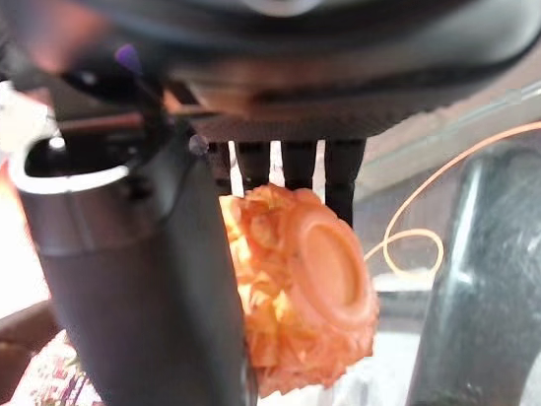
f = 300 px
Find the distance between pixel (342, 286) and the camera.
Approximately 10.1 cm
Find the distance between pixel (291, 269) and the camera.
Approximately 9.7 cm
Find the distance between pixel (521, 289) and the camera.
Approximately 19.6 cm
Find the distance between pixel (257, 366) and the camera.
Approximately 8.6 cm
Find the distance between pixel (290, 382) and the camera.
Approximately 9.1 cm
